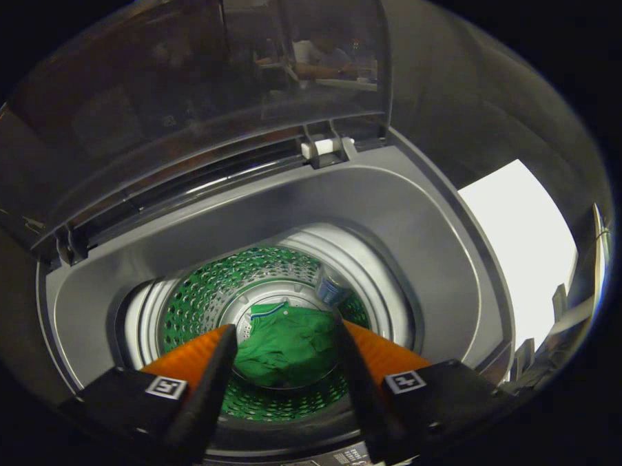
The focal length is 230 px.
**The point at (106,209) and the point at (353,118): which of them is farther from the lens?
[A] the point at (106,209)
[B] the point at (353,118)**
B

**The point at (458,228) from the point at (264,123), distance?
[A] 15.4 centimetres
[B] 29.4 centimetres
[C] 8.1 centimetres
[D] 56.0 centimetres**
A

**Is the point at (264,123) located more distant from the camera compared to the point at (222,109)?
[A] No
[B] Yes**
B

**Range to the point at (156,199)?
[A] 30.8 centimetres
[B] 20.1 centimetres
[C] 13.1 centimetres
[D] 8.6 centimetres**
C

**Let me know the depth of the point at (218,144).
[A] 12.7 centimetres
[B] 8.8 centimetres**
A

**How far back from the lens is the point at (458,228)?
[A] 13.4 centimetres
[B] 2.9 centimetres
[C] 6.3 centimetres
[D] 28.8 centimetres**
A

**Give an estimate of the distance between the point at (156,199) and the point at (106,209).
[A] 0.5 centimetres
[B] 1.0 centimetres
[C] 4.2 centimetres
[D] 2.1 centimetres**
C

